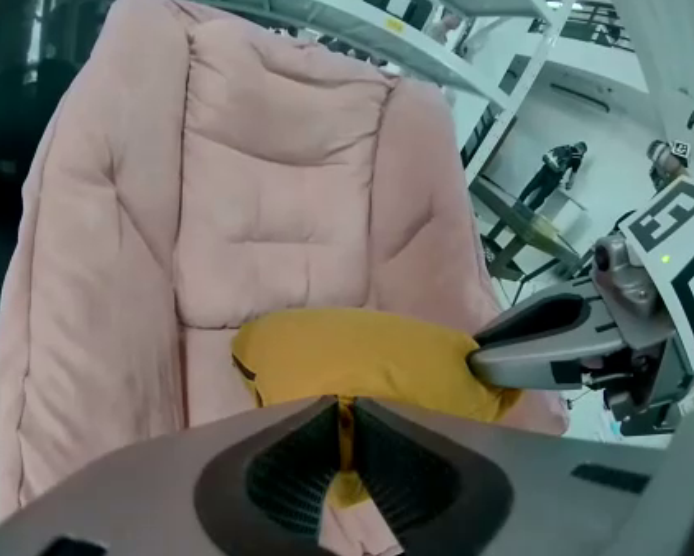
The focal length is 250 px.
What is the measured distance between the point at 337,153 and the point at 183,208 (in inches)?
11.03

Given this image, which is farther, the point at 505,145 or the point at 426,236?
the point at 505,145

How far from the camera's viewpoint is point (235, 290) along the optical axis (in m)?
0.379

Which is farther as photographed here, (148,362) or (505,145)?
(505,145)

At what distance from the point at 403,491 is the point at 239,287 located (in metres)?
0.375

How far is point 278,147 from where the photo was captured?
38.3cm

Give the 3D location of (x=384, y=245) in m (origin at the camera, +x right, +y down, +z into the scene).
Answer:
(0.072, -0.062, 0.477)

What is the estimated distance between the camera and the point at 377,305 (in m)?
0.484

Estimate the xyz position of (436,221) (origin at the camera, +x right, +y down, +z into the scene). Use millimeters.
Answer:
(165, -104, 437)

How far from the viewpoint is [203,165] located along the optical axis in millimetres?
326

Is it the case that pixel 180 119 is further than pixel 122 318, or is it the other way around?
pixel 180 119

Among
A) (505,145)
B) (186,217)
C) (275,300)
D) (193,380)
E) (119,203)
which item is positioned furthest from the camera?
(505,145)

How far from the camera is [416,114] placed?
433 mm

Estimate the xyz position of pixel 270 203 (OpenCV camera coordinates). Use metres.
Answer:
(-0.130, -0.128, 0.404)

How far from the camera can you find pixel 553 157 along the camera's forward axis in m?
2.676

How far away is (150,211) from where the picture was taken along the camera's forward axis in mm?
257

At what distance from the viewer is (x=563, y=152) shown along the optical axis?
261.8 cm

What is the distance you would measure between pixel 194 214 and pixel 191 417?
0.277m

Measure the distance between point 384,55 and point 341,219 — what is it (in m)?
1.149

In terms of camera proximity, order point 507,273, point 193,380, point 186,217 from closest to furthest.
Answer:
point 193,380 → point 186,217 → point 507,273

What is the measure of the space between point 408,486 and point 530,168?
16.534 ft

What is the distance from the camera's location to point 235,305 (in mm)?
380

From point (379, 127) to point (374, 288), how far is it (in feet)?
1.077
